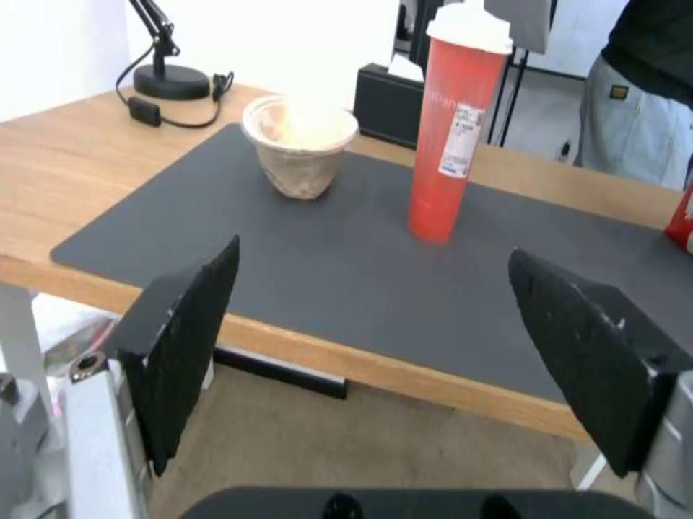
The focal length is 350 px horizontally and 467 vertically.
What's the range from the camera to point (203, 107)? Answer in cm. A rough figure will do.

Relative to the camera, point (203, 107) sits at a depth of 69 centimetres.

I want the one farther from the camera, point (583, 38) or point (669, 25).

Between point (583, 38) and point (669, 25), the object deeper in the scene is point (583, 38).

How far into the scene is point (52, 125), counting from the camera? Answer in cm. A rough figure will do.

The camera's distance to point (52, 125) comes out to 50 centimetres.

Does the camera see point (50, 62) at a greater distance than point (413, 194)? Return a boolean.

True

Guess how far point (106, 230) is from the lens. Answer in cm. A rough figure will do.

The distance between the lens and point (106, 230) is 33 centimetres.

